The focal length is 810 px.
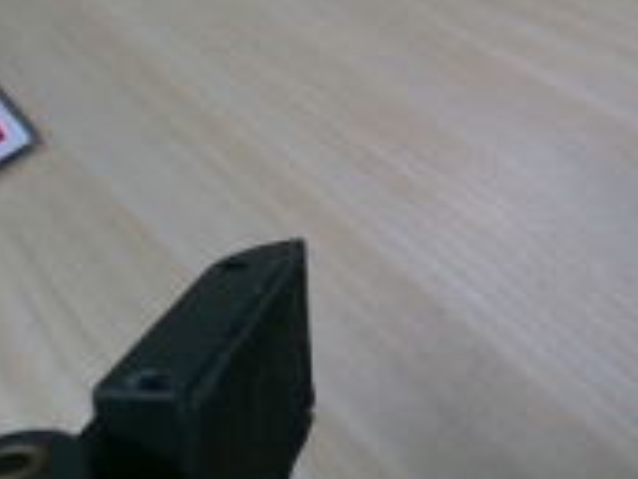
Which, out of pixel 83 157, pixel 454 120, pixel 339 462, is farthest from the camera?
pixel 83 157

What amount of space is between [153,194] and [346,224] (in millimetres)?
47

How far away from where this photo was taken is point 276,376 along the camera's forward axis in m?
0.089

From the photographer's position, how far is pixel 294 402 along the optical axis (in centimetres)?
9.7

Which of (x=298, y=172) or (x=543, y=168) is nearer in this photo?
(x=543, y=168)

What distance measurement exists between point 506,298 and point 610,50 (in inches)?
2.57

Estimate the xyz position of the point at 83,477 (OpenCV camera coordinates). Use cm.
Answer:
(-1.8, 1.8, 6.7)

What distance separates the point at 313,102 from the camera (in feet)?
0.620

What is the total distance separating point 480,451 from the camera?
5.16 inches

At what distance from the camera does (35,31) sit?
0.237 metres

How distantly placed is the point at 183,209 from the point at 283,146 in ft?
0.083

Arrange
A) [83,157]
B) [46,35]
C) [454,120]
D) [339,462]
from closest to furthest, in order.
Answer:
[339,462]
[454,120]
[83,157]
[46,35]

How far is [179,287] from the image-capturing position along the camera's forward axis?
17.0cm

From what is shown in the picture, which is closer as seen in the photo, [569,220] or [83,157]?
[569,220]

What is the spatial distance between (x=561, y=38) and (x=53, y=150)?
0.402 feet

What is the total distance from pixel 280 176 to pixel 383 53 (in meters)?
0.039

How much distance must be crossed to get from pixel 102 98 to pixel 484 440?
132 mm

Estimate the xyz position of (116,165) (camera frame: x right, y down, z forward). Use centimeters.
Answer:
(-4.5, -1.7, 19.8)

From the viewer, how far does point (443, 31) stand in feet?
0.619

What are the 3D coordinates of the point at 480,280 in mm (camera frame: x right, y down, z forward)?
(30, 8, 149)

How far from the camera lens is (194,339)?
0.079 m

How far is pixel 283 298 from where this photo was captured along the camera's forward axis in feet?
0.300

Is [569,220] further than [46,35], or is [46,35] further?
[46,35]
